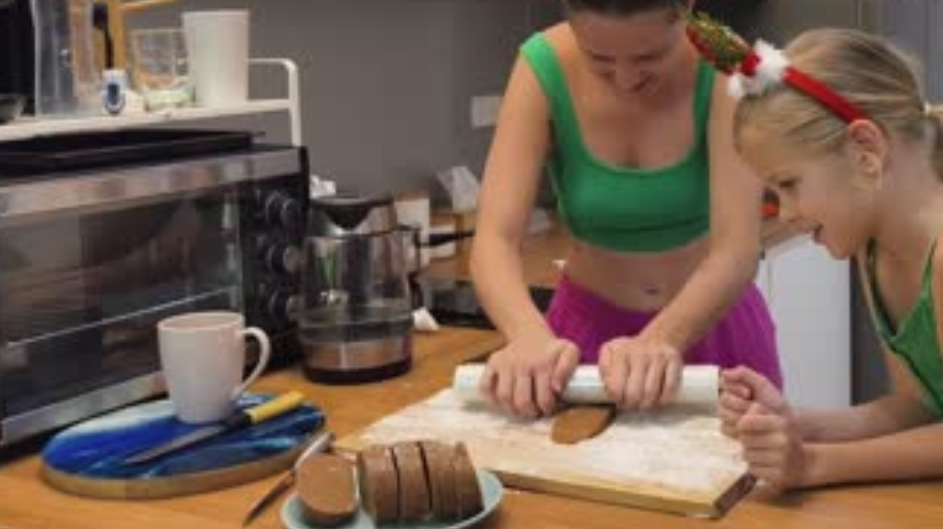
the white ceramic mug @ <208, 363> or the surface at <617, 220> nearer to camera white ceramic mug @ <208, 363>
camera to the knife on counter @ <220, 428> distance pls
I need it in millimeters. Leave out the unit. 1921
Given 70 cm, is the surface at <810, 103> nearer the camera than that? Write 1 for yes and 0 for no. 0
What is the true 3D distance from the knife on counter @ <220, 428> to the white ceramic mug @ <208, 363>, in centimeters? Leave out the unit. 6.7
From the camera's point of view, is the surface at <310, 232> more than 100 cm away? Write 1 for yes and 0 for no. 1
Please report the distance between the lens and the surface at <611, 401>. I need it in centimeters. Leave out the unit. 195.1
